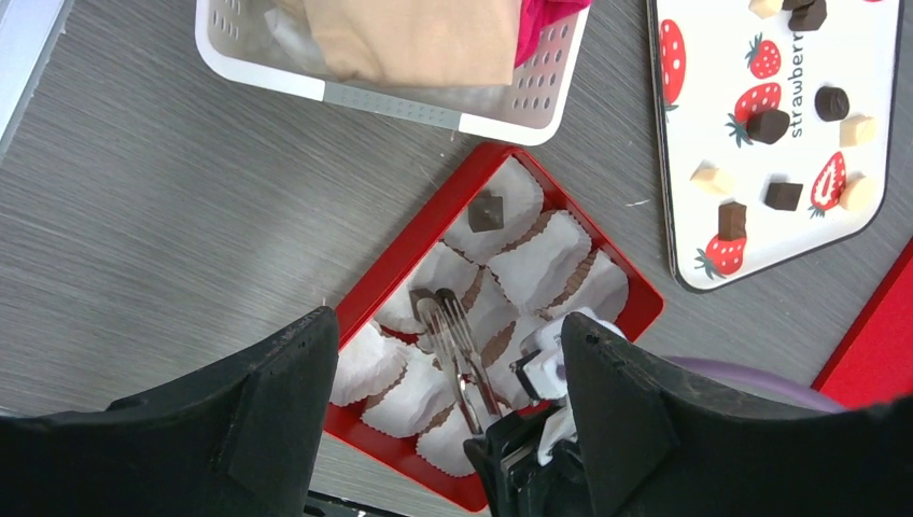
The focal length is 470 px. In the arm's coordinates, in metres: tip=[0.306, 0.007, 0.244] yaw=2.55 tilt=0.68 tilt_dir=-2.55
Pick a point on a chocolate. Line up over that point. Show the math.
Chocolate: pixel (769, 124)
Going straight down, the gripper lands at: (367, 215)
Gap right in the picture ≈ 0.361 m
Gap up in the picture ≈ 0.072 m
Picture right, in the arm's axes = (cos(yaw), sin(yaw)) = (cos(2.55), sin(2.55)) = (-0.830, 0.558)
Picture up, in the arm's axes = (-sin(yaw), cos(yaw)) = (-0.558, -0.830)
Move = gap right · picture right + gap up · picture up = 0.361 · (-0.830, 0.558) + 0.072 · (-0.558, -0.830) = (-0.340, 0.142) m
New position = tip + move = (0.306, 0.007) + (-0.340, 0.142) = (-0.034, 0.149) m
Distance to move = √((-0.340)² + 0.142²) = 0.368 m
Already lined up (within 0.02 m)? 0.368 ≥ 0.02, so no
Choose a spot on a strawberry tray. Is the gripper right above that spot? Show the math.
Strawberry tray: pixel (774, 96)
Going straight down, the gripper lands at: (367, 215)
Gap right in the picture ≈ 0.378 m
Gap up in the picture ≈ 0.097 m
Picture right, in the arm's axes = (cos(yaw), sin(yaw)) = (cos(2.55), sin(2.55)) = (-0.830, 0.558)
Picture up, in the arm's axes = (-sin(yaw), cos(yaw)) = (-0.558, -0.830)
Move = gap right · picture right + gap up · picture up = 0.378 · (-0.830, 0.558) + 0.097 · (-0.558, -0.830) = (-0.368, 0.130) m
New position = tip + move = (0.306, 0.007) + (-0.368, 0.130) = (-0.062, 0.137) m
Distance to move = √((-0.368)² + 0.130²) = 0.390 m
Lined up (within 0.02 m)? 0.390 ≥ 0.02, so no
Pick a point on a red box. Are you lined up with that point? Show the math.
Red box: pixel (391, 451)
Going straight down, the gripper lands at: (367, 215)
Gap right in the picture ≈ 0.007 m
Gap up in the picture ≈ -0.197 m
Picture right, in the arm's axes = (cos(yaw), sin(yaw)) = (cos(2.55), sin(2.55)) = (-0.830, 0.558)
Picture up, in the arm's axes = (-sin(yaw), cos(yaw)) = (-0.558, -0.830)
Move = gap right · picture right + gap up · picture up = 0.007 · (-0.830, 0.558) + (-0.197) · (-0.558, -0.830) = (0.104, 0.167) m
New position = tip + move = (0.306, 0.007) + (0.104, 0.167) = (0.410, 0.174) m
Distance to move = √(0.104² + 0.167²) = 0.197 m
Lined up (within 0.02 m)? 0.197 ≥ 0.02, so no
